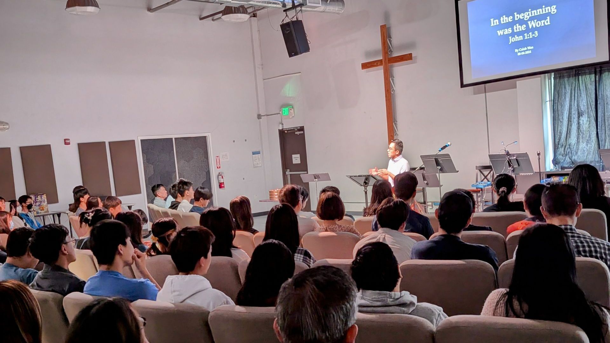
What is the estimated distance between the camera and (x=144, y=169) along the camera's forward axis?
1053 centimetres

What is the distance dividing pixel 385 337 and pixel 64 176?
919cm

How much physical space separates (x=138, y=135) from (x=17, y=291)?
9.34m

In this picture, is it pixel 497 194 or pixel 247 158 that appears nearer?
pixel 497 194

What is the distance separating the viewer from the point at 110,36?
1010cm

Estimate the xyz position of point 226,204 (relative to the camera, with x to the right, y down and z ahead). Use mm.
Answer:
(-1810, 757, 11562)

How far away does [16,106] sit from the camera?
9.00 m

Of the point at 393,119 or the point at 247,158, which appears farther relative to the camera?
the point at 247,158

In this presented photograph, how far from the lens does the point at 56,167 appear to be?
9391mm

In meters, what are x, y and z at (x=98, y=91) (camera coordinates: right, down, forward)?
(-4.09, -1.59, 9.94)

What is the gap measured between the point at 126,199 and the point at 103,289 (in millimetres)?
8190

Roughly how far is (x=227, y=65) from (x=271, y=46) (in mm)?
1168

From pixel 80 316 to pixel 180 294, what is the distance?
47.4 inches

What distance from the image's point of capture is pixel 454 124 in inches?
359

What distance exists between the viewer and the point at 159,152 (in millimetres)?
10727

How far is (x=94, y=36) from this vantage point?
9891 mm

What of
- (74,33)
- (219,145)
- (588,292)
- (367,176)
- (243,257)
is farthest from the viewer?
(219,145)

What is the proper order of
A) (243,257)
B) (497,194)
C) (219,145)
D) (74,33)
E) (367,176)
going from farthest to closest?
1. (219,145)
2. (74,33)
3. (367,176)
4. (497,194)
5. (243,257)

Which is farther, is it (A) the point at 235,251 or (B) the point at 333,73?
(B) the point at 333,73

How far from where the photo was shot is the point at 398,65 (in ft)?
32.1

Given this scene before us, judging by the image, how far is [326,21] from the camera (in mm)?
10906

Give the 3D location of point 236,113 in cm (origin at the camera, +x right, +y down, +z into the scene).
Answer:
(-162, -138, 1188)

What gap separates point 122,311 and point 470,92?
334 inches
